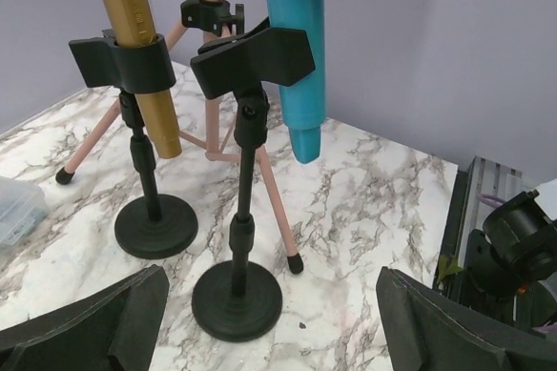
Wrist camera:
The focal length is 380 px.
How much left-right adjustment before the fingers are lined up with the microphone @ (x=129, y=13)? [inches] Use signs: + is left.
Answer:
4.7
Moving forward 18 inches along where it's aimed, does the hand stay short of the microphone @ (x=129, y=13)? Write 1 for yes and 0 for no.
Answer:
0
